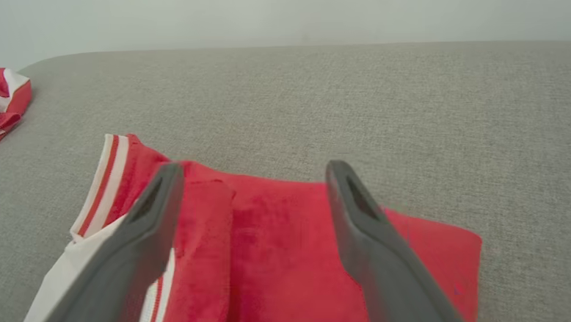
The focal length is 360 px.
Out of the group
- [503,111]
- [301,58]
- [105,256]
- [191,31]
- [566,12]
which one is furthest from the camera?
[191,31]

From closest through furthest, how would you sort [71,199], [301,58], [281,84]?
[71,199] < [281,84] < [301,58]

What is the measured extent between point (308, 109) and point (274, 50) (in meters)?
0.148

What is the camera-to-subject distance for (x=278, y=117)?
284 millimetres

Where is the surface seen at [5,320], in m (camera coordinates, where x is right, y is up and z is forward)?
(-0.176, -0.100, 0.208)

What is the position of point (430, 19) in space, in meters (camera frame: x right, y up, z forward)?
(0.186, 0.182, 0.464)

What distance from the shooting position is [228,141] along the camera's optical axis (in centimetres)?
27.4

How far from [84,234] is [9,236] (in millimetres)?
109

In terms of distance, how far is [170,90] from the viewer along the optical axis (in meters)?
0.358

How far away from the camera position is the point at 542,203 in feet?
0.621

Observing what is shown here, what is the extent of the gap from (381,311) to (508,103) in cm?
23.3

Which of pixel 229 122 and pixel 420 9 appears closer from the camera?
pixel 229 122

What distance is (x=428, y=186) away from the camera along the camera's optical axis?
0.690 ft

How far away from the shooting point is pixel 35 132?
1.159 feet

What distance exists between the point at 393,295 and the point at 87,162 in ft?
0.968

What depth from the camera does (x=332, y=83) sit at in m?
0.311

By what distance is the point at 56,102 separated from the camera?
397 mm

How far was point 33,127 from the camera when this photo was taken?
0.364 meters

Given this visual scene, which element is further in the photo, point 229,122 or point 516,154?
point 229,122

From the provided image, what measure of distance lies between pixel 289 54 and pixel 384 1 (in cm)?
17.7

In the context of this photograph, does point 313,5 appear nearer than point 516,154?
No

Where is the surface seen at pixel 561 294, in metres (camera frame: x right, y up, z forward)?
(0.121, -0.059, 0.158)

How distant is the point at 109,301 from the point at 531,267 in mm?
182
